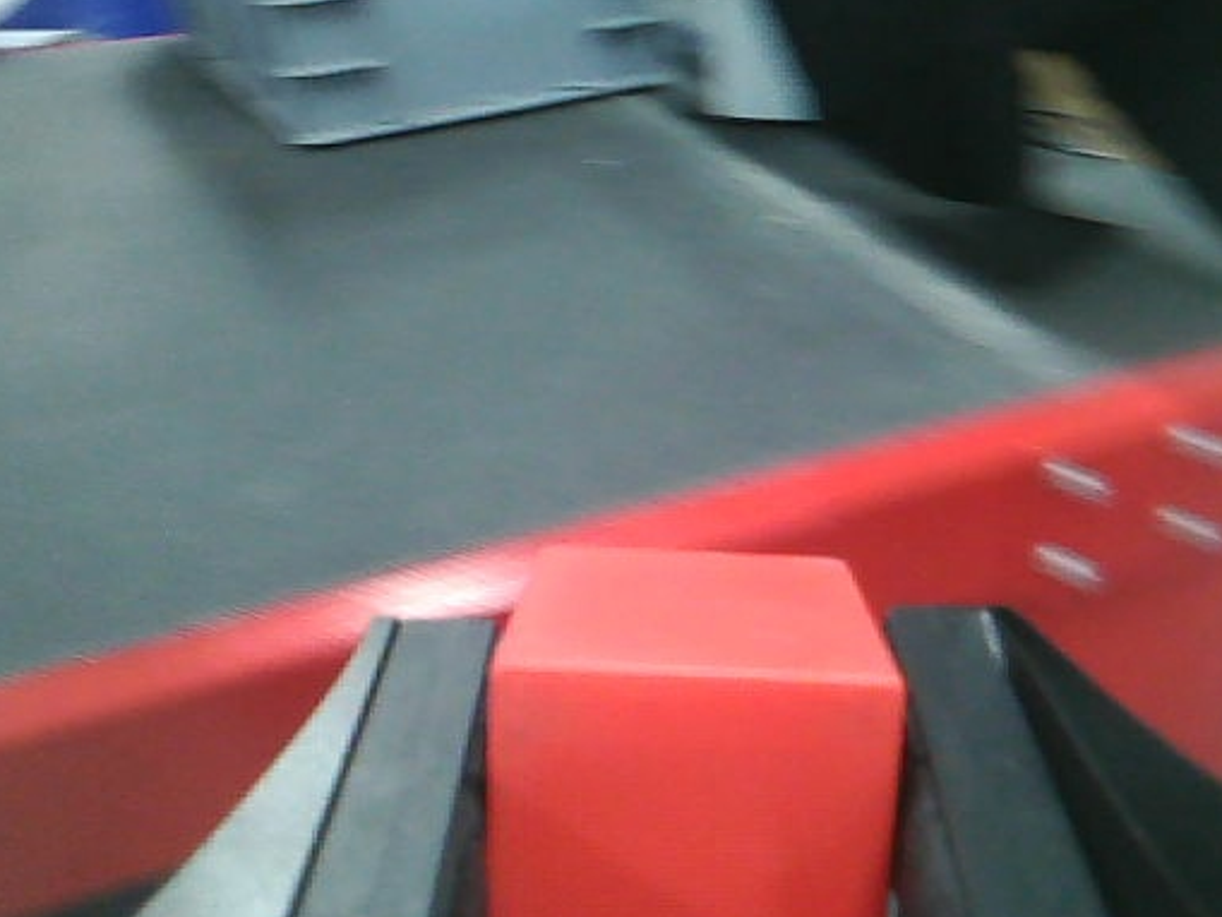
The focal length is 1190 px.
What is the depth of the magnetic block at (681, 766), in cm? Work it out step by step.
Real size ~ 3.3 cm
Opposite edges: (488, 766), (899, 766)
Size in the image = 899 - 488 = 411 px
Distance = focal length * real size / size in the image = 1190 * 3.3 / 411 = 9.6 cm
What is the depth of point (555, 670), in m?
0.093
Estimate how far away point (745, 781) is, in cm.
9.5
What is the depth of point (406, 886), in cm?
7.7
